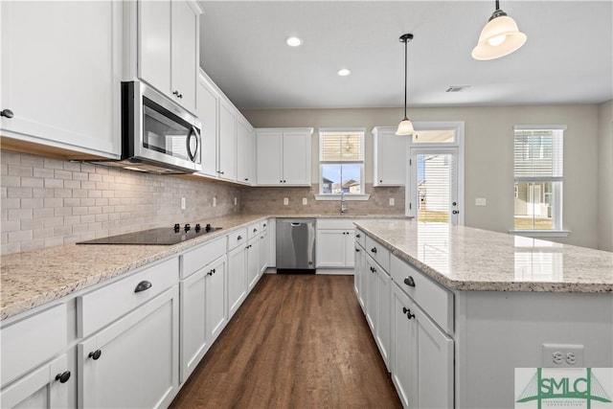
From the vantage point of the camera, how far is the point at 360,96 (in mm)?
4363

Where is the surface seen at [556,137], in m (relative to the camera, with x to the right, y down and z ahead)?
(4.28, -1.15, 4.86)

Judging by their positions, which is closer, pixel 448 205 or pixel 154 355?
pixel 154 355

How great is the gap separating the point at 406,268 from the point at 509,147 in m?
4.76

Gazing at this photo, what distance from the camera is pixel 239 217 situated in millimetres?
3861

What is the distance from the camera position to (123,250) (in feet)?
4.40

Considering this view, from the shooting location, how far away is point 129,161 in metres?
1.53

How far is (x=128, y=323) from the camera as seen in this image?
3.63ft

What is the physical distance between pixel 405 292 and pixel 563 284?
0.62m

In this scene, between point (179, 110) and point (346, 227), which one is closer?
point (179, 110)

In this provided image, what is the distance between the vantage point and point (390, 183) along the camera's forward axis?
4652 millimetres

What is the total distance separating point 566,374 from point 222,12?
3.00 metres

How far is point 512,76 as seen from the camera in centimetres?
364

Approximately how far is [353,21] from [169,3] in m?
1.52

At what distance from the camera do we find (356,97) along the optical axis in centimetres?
440

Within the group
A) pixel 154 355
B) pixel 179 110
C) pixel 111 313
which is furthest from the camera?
pixel 179 110

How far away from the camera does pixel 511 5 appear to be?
2.30 metres

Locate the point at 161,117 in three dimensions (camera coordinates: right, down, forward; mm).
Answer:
(-850, -510, 1666)

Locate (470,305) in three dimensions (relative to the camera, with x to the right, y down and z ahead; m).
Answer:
(0.51, 0.31, 0.88)

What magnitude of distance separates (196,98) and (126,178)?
2.58ft

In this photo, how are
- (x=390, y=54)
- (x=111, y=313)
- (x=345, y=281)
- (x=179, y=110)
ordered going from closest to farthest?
(x=111, y=313) → (x=179, y=110) → (x=390, y=54) → (x=345, y=281)

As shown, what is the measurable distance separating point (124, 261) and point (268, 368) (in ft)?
4.11

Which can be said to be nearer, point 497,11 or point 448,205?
point 497,11
